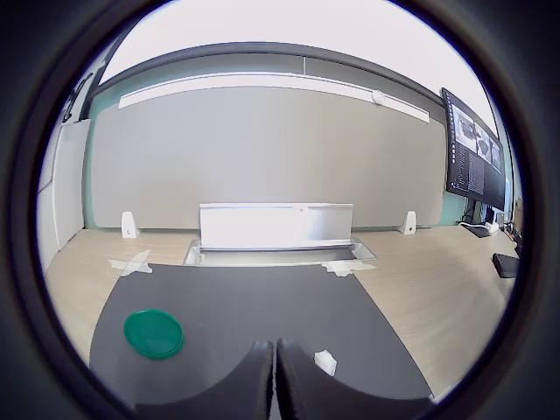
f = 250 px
Operator: Range to the terminal at [325, 360]? Round it.
Robot: 7 in.
Operator: Can you tell me whether the opened silver socket box at [276, 227] or the lid at [154, 333] is closer to the camera?
Robot: The lid.
Operator: Tell me: pixel [113, 118] or pixel [202, 312], which is nearer the camera?
Robot: Pixel [202, 312].
Operator: is pixel [361, 367] closer than 5.8 in to the camera
Robot: No.
Operator: Compute the depth of pixel [362, 200] in camera coordinates. Round it.
Robot: 21 in.
Operator: How far do you reckon the opened silver socket box at [276, 227] is from the terminal at [325, 360]? Round it.
Robot: 13 in.
Operator: From this vantage point, how far off is pixel [429, 86]? Round it.
Robot: 17 in.
